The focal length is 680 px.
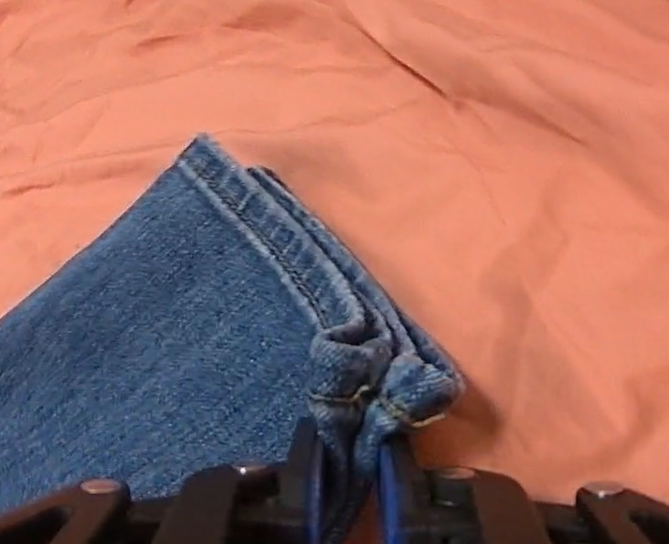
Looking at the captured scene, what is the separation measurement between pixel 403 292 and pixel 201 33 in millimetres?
244

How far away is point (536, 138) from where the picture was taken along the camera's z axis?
0.687 ft

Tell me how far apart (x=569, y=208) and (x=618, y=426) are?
0.230ft

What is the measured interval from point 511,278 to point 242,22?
233mm

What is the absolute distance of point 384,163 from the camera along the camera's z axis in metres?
0.238

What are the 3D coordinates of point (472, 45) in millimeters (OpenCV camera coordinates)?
(47, -79, 224)

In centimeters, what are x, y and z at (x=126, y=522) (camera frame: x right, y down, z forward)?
(-2.8, 3.3, 8.3)

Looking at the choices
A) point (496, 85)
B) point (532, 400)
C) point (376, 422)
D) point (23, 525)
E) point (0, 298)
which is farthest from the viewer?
point (0, 298)

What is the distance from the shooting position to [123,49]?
0.422 m

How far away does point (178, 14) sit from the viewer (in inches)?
15.83

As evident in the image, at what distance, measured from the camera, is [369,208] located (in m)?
0.229

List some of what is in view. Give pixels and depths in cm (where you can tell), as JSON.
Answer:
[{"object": "pants", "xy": [142, 346]}, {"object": "wrinkled orange sheet", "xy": [544, 71], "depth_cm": 20.1}]

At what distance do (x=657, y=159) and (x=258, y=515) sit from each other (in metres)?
0.147

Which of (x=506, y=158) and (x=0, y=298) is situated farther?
(x=0, y=298)

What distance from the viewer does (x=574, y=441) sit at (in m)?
0.154

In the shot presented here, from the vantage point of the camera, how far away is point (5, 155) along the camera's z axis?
41.3 cm

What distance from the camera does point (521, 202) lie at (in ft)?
0.669
